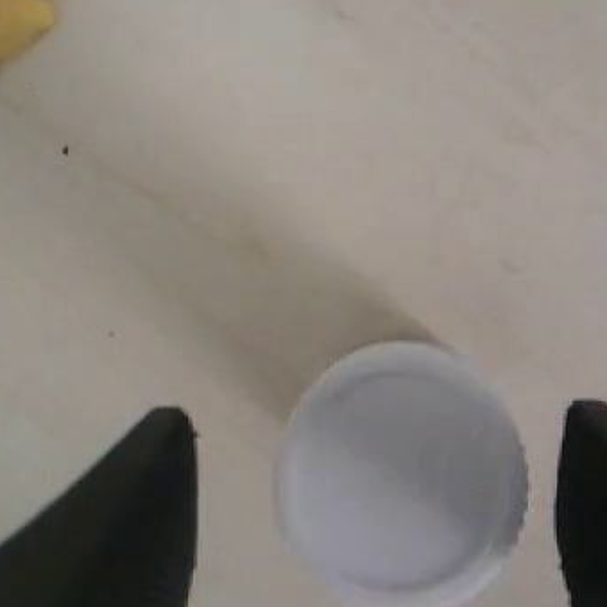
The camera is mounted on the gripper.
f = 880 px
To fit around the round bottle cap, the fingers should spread 3.5 cm.
